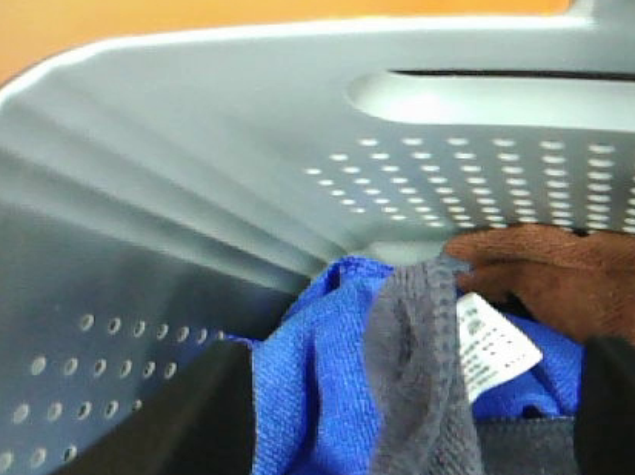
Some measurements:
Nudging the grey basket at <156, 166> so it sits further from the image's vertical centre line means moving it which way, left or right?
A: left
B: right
A
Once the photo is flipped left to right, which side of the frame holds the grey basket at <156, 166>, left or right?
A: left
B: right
B
